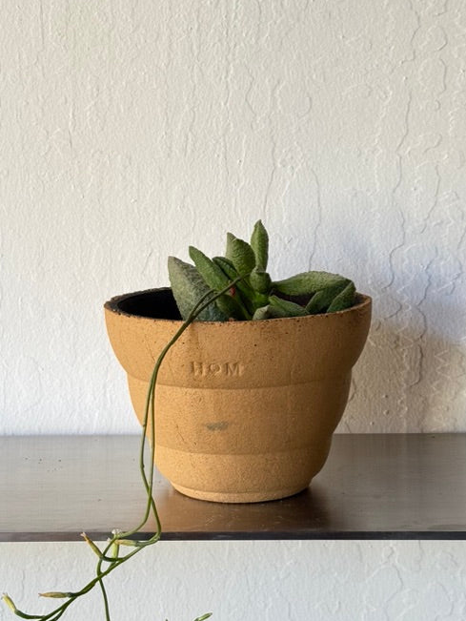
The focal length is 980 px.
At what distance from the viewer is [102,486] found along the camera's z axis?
553mm

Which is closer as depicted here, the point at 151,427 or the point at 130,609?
the point at 151,427

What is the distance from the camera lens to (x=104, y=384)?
24.9 inches

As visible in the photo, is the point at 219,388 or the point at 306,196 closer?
the point at 219,388

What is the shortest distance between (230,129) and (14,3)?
0.50 ft

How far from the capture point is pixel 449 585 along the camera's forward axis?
64 cm

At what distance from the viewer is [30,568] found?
651 millimetres

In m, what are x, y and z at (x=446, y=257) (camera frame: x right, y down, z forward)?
(0.13, -0.03, 0.61)

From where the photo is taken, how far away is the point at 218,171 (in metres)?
0.61

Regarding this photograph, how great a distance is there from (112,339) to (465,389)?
24 cm

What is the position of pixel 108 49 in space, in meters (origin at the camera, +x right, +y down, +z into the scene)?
(-0.08, -0.16, 0.60)

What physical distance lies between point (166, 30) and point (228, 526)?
11.9 inches

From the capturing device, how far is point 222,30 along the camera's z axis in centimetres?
60

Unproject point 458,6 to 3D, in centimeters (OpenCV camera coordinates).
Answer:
(14, -18, 59)

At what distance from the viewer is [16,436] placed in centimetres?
64

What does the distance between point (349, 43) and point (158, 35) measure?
117 mm

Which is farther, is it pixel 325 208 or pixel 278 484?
pixel 325 208

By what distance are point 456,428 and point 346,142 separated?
20 centimetres

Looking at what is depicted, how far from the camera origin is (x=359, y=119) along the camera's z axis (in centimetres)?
60

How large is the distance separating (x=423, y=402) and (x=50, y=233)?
26 cm

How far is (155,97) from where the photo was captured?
603 millimetres
